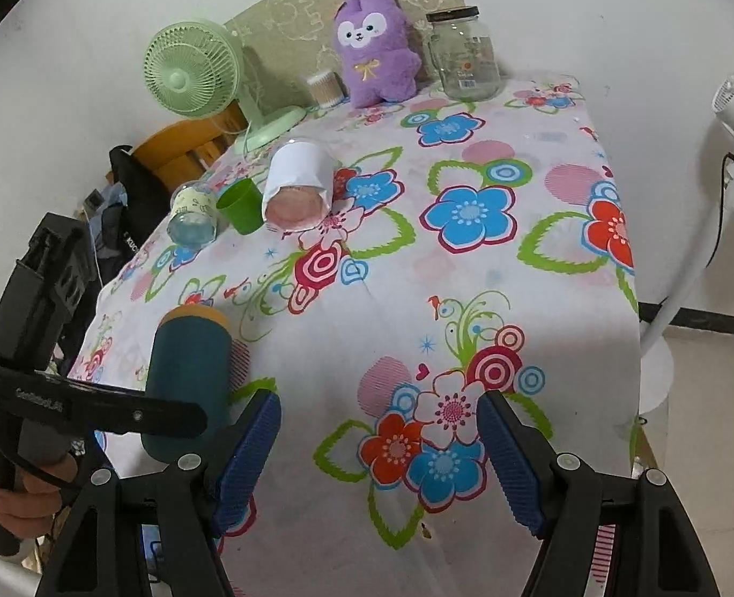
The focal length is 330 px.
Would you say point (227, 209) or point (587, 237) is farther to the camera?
point (227, 209)

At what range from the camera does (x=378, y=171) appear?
342 mm

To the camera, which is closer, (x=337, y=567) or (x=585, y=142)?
(x=337, y=567)

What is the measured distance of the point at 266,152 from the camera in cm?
54.0

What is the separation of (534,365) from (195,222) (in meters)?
0.389

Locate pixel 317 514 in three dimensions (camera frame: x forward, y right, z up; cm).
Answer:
(15.3, -2.8, -11.9)

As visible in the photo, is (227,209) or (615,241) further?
(227,209)

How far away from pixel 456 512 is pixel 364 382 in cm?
9.4

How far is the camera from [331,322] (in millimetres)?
233

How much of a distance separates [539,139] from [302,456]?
1.188 ft

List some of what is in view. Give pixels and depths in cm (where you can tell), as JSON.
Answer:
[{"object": "cup", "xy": [187, 377], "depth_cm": 19.4}, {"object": "glass jar", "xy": [464, 52]}]

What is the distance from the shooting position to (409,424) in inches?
6.66

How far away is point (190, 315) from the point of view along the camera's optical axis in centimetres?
21.8

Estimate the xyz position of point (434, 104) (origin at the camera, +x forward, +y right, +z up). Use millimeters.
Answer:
(424, 97, 289)

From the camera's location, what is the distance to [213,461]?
0.070m

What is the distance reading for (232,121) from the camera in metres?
0.694

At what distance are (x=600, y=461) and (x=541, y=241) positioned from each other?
0.153 metres

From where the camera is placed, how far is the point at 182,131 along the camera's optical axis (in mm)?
775
